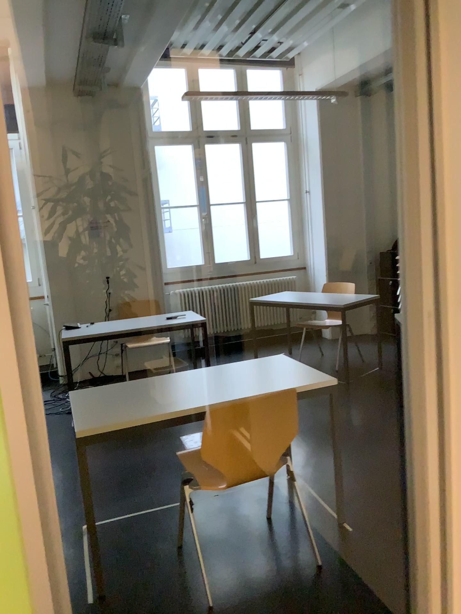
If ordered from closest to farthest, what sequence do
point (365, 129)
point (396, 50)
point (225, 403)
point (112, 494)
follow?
point (396, 50)
point (365, 129)
point (225, 403)
point (112, 494)

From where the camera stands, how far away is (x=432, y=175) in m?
1.35

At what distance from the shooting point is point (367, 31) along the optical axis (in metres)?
1.53

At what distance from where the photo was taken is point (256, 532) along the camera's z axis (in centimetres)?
246

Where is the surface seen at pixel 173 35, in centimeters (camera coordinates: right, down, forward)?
(-42, -195, 377)

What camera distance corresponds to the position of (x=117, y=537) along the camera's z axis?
2.49 m

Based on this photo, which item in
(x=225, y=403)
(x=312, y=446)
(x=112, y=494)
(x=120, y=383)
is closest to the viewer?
(x=225, y=403)

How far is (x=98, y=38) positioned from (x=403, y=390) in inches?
139

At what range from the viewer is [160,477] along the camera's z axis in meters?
3.06

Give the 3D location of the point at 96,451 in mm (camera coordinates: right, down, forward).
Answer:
(-909, 1027, 3484)

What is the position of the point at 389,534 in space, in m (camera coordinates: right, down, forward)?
(0.55, 0.81, 1.76)

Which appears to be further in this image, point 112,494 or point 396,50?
point 112,494

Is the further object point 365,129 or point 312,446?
point 312,446

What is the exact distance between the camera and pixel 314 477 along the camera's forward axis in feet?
7.56

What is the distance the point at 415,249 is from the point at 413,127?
0.32m

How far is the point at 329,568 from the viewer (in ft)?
7.06

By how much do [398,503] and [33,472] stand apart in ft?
3.88

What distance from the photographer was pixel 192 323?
14.6 feet

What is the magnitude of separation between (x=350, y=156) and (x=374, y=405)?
0.85m

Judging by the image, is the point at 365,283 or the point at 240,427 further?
the point at 240,427

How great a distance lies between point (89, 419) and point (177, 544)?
0.78 meters

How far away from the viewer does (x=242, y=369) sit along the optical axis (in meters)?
2.67

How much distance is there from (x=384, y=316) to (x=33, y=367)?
3.53ft
